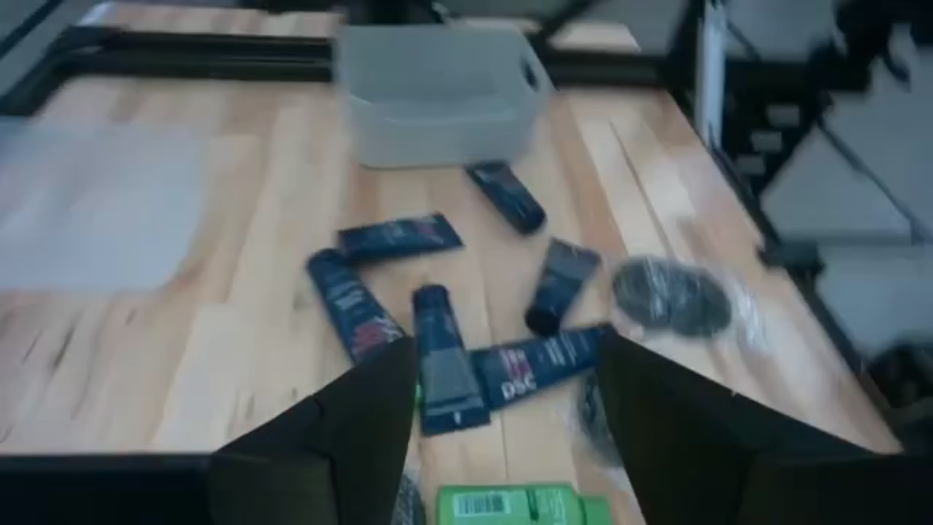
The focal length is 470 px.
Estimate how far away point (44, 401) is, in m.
0.300
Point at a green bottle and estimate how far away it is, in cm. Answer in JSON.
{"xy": [503, 505], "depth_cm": 25.7}
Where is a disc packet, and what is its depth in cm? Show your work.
Location: (671, 292)
Opposite edges: (613, 288), (757, 312)
Size in pixels = √((757 - 613)² + (312 - 288)²) = 146 px
Actual size ≈ 12.1 cm
Distance = focal length × actual size / size in pixels = 470 × 12.1 / 146 = 39.0 cm
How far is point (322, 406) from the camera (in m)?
0.070
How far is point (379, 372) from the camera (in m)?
0.084
